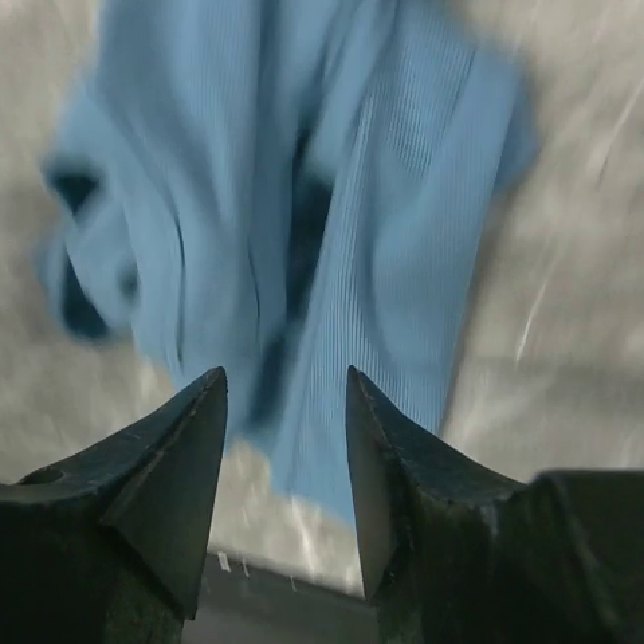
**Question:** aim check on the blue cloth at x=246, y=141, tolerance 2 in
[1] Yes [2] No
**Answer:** [1]

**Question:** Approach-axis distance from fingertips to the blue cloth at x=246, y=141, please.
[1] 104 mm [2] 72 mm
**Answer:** [2]

